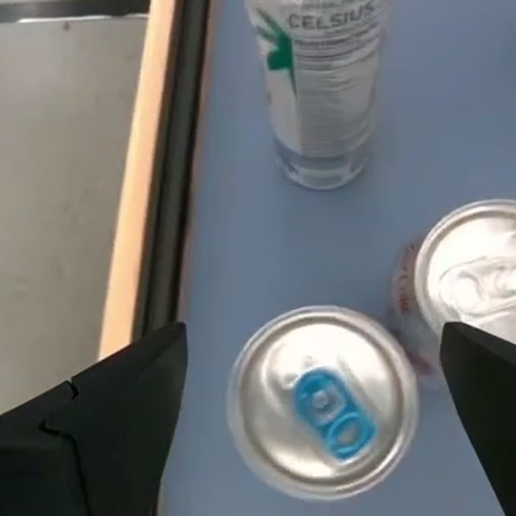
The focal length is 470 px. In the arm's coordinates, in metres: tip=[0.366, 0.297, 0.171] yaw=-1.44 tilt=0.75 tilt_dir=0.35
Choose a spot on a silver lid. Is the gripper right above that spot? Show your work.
Silver lid: pixel (506, 273)
Going straight down, the gripper lands at: (329, 372)
Error right in the image ~ 0.064 m
Error up in the image ~ 0.036 m
Image right, in the arm's axes = (cos(yaw), sin(yaw)) = (cos(-1.44), sin(-1.44)) = (0.130, -0.991)
Image up, in the arm's axes = (-sin(yaw), cos(yaw)) = (0.991, 0.130)
Move = error right * image right + error up * image up = 0.064 * (0.130, -0.991) + 0.036 * (0.991, 0.130) = (0.044, -0.059) m
Target = tip + move = (0.366, 0.297) + (0.044, -0.059) = (0.410, 0.238) m
Distance to move = sqrt(0.044**2 + (-0.059)**2) = 0.074 m
Lined up (within 0.02 m)? 0.074 >= 0.02, so no
